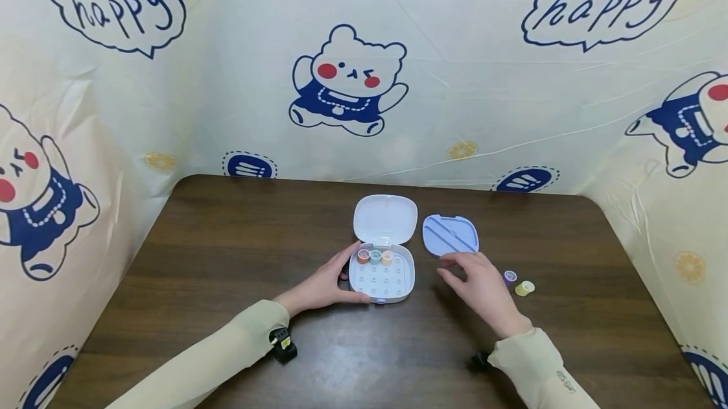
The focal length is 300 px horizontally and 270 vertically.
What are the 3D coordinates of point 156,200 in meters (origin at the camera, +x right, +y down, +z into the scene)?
(-0.468, -0.010, 0.687)

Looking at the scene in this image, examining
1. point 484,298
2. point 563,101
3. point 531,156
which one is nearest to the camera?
point 484,298

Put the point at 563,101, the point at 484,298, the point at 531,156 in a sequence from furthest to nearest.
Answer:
the point at 531,156, the point at 563,101, the point at 484,298

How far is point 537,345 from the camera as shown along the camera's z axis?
40.3cm

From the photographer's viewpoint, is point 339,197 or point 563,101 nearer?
point 563,101

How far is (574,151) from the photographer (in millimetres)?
625

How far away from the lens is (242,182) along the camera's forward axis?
744 mm

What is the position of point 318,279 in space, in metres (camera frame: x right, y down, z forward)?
(-0.075, 0.137, 0.500)

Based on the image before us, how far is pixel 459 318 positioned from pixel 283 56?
0.56m

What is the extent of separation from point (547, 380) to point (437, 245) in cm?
30.0

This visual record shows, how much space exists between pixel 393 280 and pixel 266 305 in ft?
0.78

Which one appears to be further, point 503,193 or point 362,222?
point 503,193

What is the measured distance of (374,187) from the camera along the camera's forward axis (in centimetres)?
77.4

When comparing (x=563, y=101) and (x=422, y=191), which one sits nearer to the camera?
(x=563, y=101)

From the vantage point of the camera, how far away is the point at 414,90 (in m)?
0.51

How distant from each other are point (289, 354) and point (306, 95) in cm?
47.0

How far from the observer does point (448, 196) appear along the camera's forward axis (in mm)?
775

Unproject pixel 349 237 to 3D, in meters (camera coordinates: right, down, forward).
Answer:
(-0.030, 0.078, 0.642)

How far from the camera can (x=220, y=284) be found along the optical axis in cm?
55.8

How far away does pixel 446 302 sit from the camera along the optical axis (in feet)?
1.86

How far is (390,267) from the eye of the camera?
591mm

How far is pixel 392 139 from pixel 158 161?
471 millimetres

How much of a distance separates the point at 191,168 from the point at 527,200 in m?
0.84
